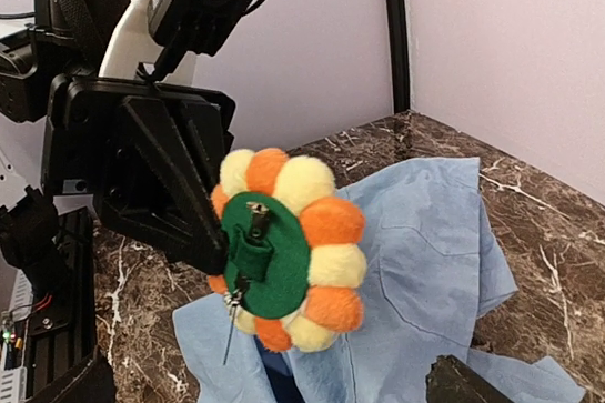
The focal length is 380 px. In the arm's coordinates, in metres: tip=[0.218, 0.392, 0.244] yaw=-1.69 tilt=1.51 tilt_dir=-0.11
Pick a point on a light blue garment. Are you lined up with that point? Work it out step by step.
Light blue garment: pixel (439, 270)
Spot straight below the gripper: below the picture
Error right in the picture: about 0.108 m
Error up in the picture: about 0.139 m
Picture right, in the arm's axes = (cos(yaw), sin(yaw)) = (cos(-1.69), sin(-1.69)) = (-0.119, -0.993)
Picture up, in the arm's axes = (-sin(yaw), cos(yaw)) = (0.993, -0.119)
Move = error right * picture right + error up * picture up = 0.108 * (-0.119, -0.993) + 0.139 * (0.993, -0.119) = (0.125, -0.124) m
Target = tip + move = (0.218, 0.392) + (0.125, -0.124) = (0.343, 0.268) m
Distance to move = sqrt(0.125^2 + (-0.124)^2) = 0.176 m
Lined up (within 0.02 m)? 0.176 >= 0.02, so no
